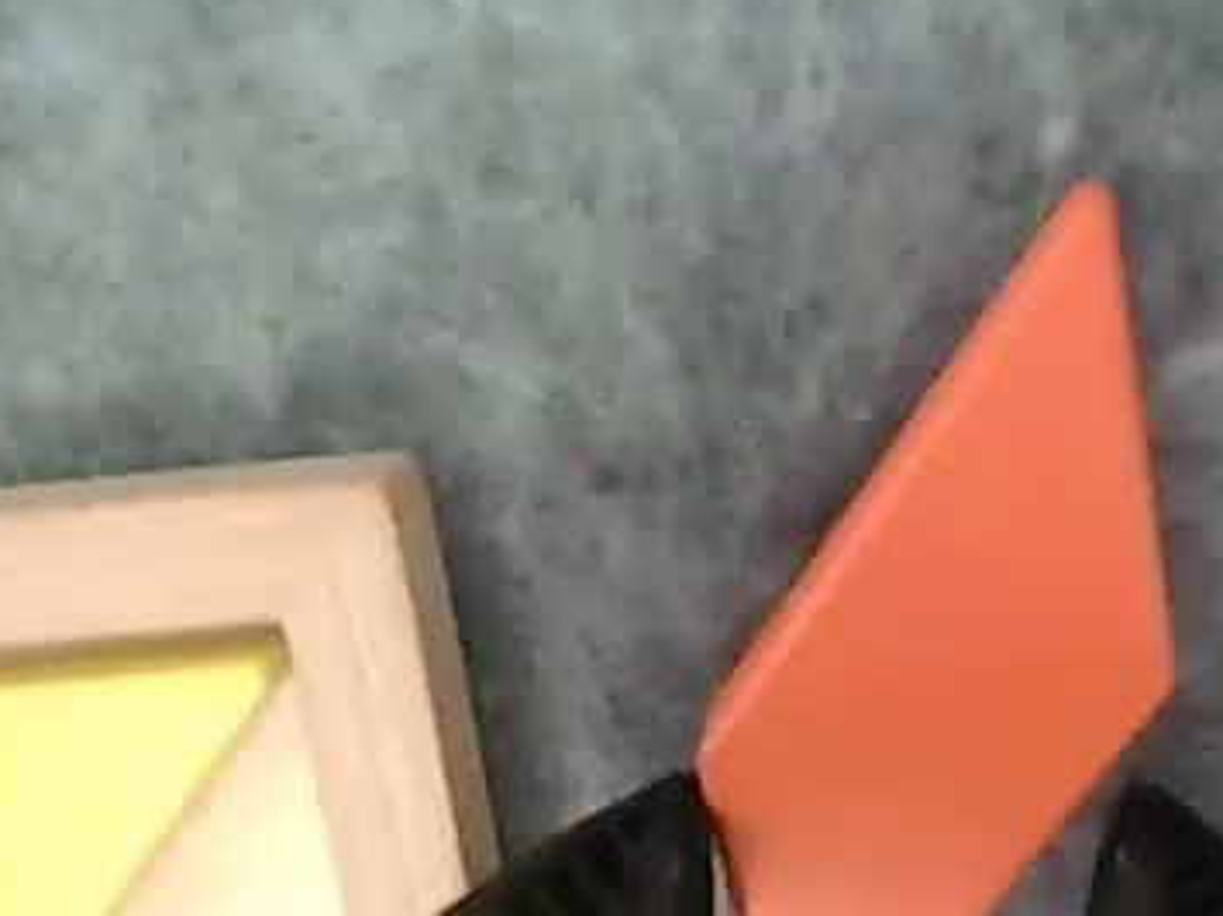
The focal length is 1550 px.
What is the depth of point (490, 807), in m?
0.120
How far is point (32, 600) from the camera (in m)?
0.109
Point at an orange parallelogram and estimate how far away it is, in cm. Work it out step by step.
Position in the image: (966, 642)
Opposite edges: (810, 563), (1107, 769)
Apparent size = sqrt((1107 - 810)^2 + (769 - 563)^2) = 361 px
Actual size: about 2.5 cm
Distance = focal length * actual size / apparent size = 1550 * 2.5 / 361 = 10.7 cm
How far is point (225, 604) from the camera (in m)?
0.108
